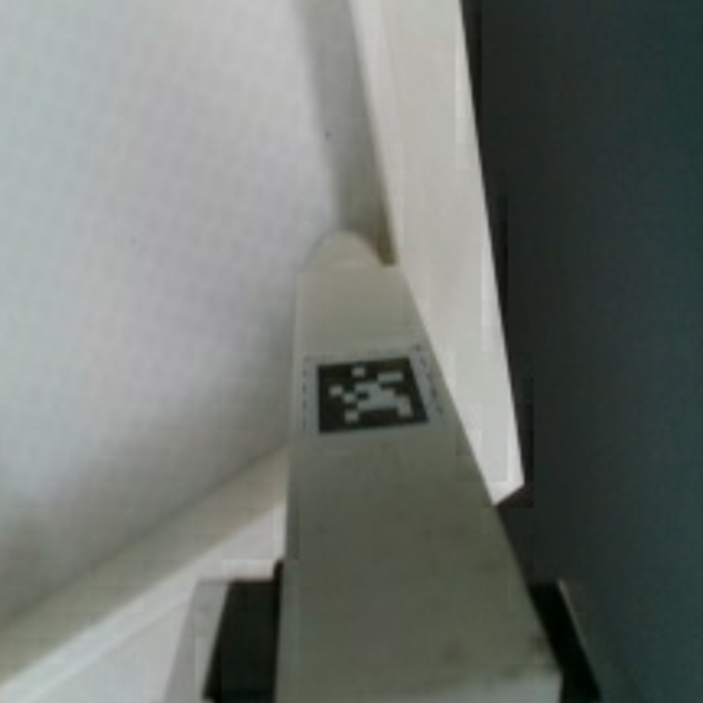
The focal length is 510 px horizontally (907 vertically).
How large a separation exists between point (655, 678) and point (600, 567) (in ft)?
0.154

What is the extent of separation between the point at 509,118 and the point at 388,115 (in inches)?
2.15

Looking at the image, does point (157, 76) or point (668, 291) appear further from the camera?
point (668, 291)

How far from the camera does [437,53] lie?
146 mm

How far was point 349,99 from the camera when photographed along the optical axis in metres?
0.170

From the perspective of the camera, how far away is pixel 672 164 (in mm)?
188

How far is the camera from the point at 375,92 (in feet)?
0.482

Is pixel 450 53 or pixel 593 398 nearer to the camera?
pixel 450 53

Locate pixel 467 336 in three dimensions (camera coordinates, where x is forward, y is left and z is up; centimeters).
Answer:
(16.2, -3.7, 0.3)

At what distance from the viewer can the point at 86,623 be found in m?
0.172

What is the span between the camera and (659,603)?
22.3cm

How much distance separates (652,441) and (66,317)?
22.2 cm

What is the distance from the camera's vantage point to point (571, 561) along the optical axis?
0.214 meters

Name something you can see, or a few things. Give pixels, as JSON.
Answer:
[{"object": "leg", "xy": [395, 476]}]

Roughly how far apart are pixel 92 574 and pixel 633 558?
21.3cm

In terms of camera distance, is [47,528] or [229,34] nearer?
[229,34]

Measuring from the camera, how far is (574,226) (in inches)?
7.42

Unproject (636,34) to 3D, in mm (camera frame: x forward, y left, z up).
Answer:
(178, -99, 62)
